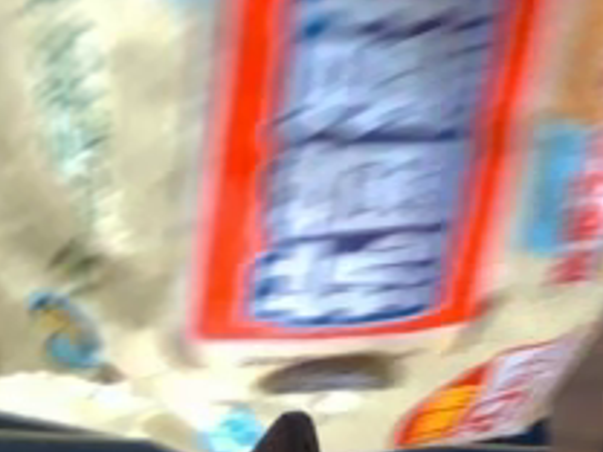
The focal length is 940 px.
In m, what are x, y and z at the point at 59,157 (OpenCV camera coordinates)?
(-0.032, -0.010, 0.134)

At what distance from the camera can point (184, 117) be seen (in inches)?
4.90

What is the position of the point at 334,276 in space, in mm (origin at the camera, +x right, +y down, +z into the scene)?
(5, 7, 144)

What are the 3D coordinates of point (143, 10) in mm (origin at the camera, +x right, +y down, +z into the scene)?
(-19, -26, 115)

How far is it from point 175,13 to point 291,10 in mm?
14

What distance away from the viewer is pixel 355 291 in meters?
0.147

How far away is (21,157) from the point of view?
13.7 centimetres

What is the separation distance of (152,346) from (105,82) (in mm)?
48

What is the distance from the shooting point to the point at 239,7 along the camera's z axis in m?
0.113

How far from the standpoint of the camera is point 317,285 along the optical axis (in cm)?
14.5

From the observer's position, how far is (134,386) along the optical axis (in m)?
0.161

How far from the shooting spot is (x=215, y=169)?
130mm

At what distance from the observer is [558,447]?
254 millimetres

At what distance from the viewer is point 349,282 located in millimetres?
145
